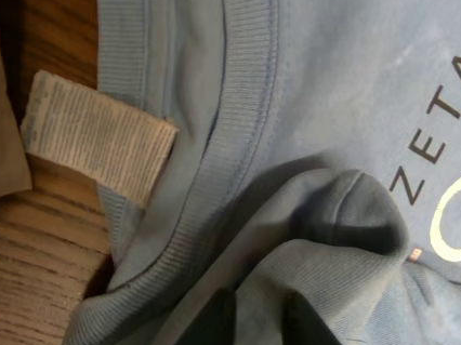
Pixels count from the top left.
Q: Does the cloth at x=427, y=85 appear somewhere other than left of the photo's centre?
A: yes
Q: Is the cloth at x=427, y=85's pixel x-coordinate greater than half the image width?
A: yes
